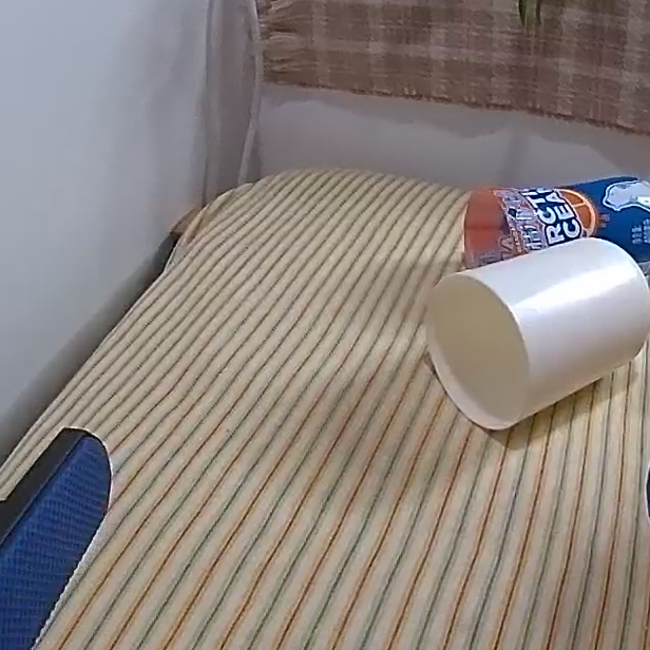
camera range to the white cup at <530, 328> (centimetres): 26.1
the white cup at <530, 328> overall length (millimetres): 114
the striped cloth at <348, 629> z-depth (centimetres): 20.8
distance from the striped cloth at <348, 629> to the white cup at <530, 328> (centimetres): 13.9
